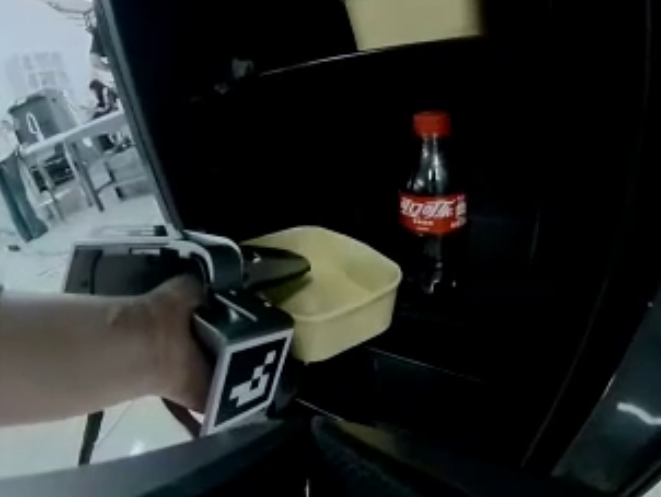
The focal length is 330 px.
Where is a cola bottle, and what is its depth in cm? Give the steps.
Pixel: (430, 206)
Endpoints: (401, 204), (465, 204)
Size in pixels = 465 - 401 = 64 px
Real size: about 4.9 cm
Distance from the camera = focal length * real size / size in pixels = 330 * 4.9 / 64 = 25.3 cm
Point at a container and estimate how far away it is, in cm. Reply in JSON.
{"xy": [421, 5], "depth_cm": 16.1}
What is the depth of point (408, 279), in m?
0.30
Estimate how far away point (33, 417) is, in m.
0.12
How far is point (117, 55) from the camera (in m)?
0.21
